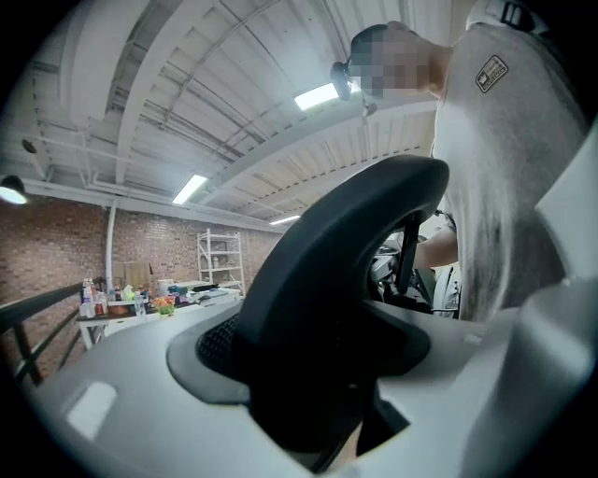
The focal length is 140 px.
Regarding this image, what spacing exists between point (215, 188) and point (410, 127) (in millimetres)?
3789

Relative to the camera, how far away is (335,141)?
7.076 feet

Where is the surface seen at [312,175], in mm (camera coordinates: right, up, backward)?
(292, 1469, -3221)

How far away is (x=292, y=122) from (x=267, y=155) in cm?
60.5

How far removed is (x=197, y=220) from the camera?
3389 mm

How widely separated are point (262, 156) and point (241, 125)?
0.550 metres

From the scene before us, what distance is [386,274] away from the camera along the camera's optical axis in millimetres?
276

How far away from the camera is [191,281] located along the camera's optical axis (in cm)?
295.8

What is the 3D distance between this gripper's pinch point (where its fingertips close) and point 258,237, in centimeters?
554.8

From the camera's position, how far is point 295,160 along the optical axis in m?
2.577

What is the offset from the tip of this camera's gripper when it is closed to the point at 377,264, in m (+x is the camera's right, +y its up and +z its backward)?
(0.158, -0.007, -0.172)

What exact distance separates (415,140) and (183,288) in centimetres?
448.5

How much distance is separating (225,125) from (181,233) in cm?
285.0

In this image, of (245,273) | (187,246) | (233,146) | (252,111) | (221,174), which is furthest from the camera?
(245,273)

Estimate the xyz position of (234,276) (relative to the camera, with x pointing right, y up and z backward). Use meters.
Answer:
(-2.051, -1.253, -4.116)

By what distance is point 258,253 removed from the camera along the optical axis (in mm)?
5270

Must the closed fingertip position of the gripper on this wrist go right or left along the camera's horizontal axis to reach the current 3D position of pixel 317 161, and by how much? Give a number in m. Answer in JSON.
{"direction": "right", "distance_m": 0.340}

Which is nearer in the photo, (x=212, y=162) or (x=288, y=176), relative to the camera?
(x=212, y=162)

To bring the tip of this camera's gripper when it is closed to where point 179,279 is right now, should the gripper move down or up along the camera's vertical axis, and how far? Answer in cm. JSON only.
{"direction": "down", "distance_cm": 97.8}

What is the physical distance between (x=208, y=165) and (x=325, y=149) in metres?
2.211

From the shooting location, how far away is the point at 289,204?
4.857 meters

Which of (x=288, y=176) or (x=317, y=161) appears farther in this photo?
(x=288, y=176)

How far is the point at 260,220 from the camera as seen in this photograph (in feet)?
16.540

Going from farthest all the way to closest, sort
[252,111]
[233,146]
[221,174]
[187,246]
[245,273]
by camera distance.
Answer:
[245,273]
[187,246]
[221,174]
[233,146]
[252,111]

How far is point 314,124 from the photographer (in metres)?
1.572

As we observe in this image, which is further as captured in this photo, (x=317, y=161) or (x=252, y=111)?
(x=317, y=161)

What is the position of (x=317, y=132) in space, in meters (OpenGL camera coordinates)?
(0.216, 1.352, -1.563)
